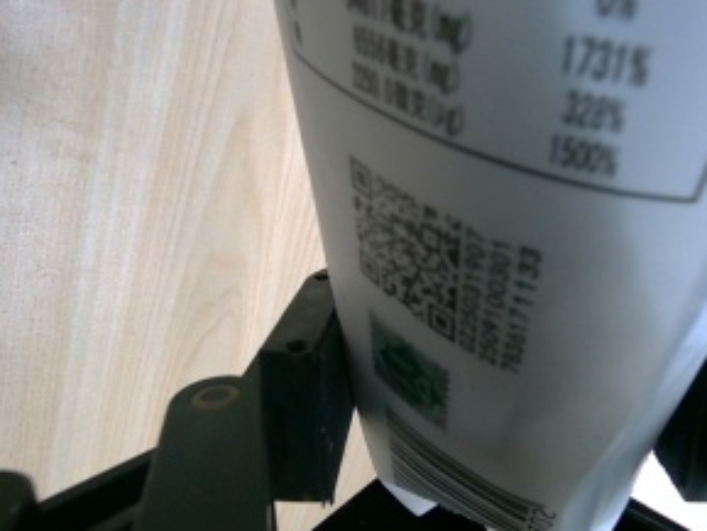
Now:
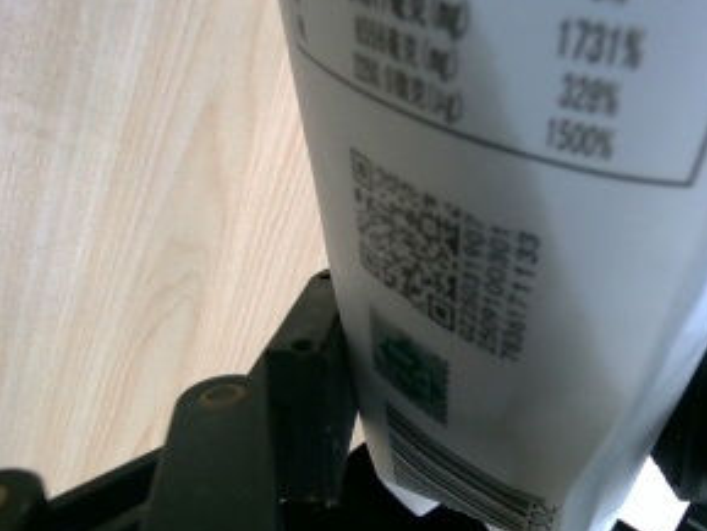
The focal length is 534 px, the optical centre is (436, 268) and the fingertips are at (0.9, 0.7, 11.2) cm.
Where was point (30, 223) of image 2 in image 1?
[77, 247]
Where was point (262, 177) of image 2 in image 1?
[295, 189]
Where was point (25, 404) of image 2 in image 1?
[81, 425]
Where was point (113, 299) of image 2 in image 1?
[158, 318]
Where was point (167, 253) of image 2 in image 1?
[207, 269]
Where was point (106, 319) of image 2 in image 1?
[153, 337]
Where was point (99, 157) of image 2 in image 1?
[138, 178]
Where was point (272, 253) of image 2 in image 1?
[309, 265]
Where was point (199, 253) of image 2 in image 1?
[238, 267]
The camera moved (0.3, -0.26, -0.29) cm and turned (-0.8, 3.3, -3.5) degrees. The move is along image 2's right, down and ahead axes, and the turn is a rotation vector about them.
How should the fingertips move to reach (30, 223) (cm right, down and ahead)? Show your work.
Same point in image 1: (77, 247)
Lens distortion: small
Corrected for the turn = (77, 247) rotated by (0.8, -3.3, 3.5) degrees = (32, 215)
Parallax in y = 215 - 223 = -8 px, too small to triangulate
Depth by eye ≈ 16.2 cm
Right of the camera ≈ -12.5 cm
Down from the camera ≈ -1.4 cm
Offset = (right, down, depth) - fingertips = (-12.5, -1.4, 16.2) - (0.9, 0.7, 11.2) = (-13.4, -2.1, 5.0) cm
Between the fingers? no
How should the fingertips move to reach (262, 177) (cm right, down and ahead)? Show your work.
Same point in image 1: (295, 189)
Lens distortion: small
Corrected for the turn = (295, 189) rotated by (0.8, -3.3, 3.5) degrees = (267, 170)
Parallax in y = 170 - 177 = -7 px, too small to triangulate
Depth by eye ≈ 24.1 cm
Right of the camera = (x - centre x) · depth / focal length = (262 - 436) · 24.1 / 534 = -7.9 cm
Down from the camera = (y - centre y) · depth / focal length = (177 - 268) · 24.1 / 534 = -4.1 cm
Offset = (right, down, depth) - fingertips = (-7.9, -4.1, 24.1) - (0.9, 0.7, 11.2) = (-8.8, -4.8, 12.9) cm
Between the fingers? no
